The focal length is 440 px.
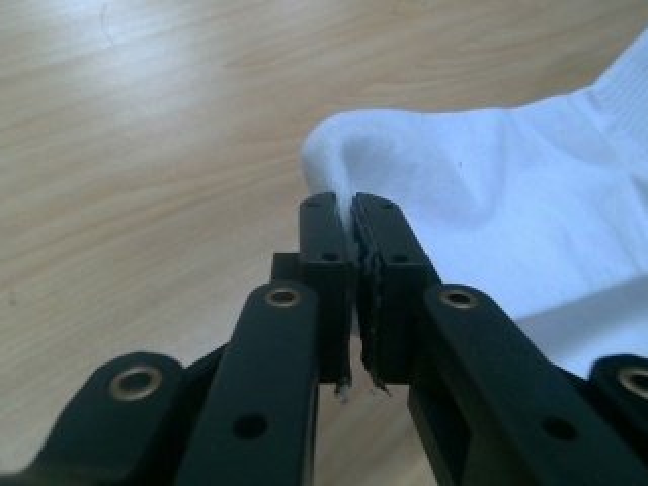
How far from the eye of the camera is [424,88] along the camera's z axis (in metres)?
0.259

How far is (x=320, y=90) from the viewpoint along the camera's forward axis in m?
0.248

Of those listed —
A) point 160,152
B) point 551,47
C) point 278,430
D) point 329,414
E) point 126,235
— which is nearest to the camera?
point 278,430

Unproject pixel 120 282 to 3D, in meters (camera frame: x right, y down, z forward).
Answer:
(-0.082, 0.016, 0.175)

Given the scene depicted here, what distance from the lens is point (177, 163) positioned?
0.209m

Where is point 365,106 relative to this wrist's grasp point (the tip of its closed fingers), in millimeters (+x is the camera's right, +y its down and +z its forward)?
(20, -72, 138)

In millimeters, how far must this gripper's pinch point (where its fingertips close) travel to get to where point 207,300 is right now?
88

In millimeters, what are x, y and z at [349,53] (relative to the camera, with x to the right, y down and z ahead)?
(15, -115, 268)

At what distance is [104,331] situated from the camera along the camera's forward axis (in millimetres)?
164

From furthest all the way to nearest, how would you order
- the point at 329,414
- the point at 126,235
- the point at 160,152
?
1. the point at 160,152
2. the point at 126,235
3. the point at 329,414

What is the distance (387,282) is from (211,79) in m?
0.200

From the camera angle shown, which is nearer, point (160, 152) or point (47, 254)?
point (47, 254)

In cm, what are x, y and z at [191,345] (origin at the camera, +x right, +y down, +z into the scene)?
(-5.0, 3.9, 16.5)

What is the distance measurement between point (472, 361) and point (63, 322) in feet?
0.518

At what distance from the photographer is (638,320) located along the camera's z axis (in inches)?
7.43

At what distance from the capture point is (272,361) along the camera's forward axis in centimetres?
6.2

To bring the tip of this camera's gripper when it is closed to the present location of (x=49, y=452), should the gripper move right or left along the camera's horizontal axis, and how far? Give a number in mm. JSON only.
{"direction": "left", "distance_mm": 34}

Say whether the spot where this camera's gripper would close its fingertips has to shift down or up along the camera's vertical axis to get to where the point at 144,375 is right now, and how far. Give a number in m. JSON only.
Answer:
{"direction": "down", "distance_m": 0.024}

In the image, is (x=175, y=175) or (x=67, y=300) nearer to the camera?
(x=67, y=300)

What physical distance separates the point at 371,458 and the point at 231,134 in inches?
6.33

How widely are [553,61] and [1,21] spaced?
0.338 m

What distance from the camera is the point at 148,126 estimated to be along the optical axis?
0.719 ft

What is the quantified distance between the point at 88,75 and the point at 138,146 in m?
0.060

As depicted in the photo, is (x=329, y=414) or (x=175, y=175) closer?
(x=329, y=414)

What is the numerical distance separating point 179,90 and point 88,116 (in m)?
0.048

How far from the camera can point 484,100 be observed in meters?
0.260

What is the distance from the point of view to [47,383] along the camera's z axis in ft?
0.500
